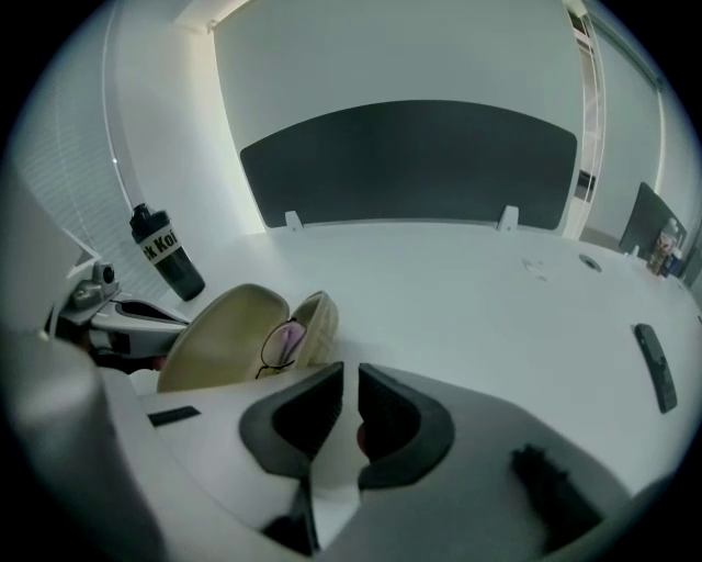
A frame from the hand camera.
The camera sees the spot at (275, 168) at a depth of 341 mm.
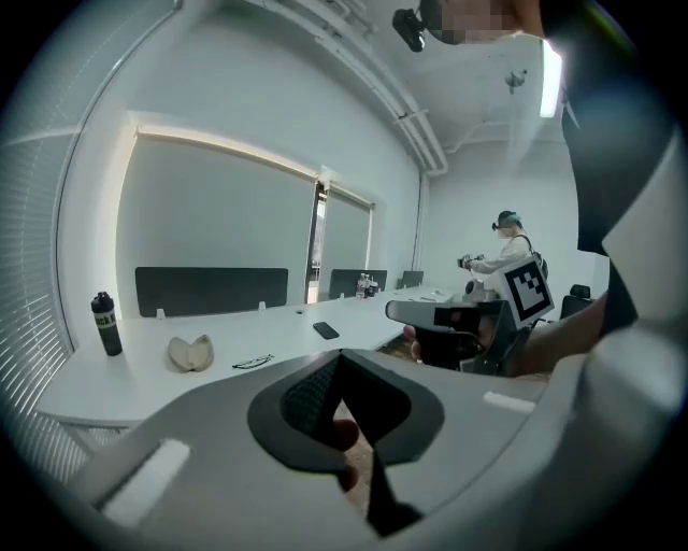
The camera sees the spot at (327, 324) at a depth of 808 mm.
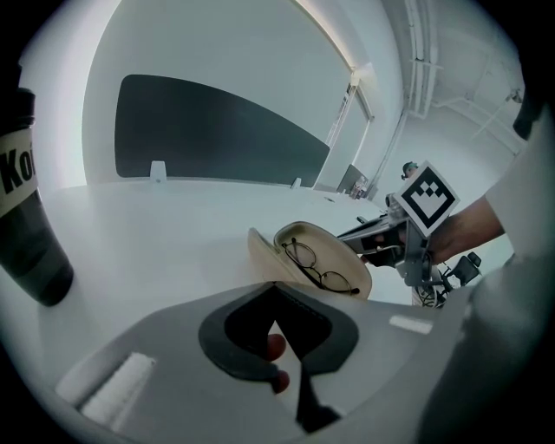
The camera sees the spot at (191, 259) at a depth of 152 mm.
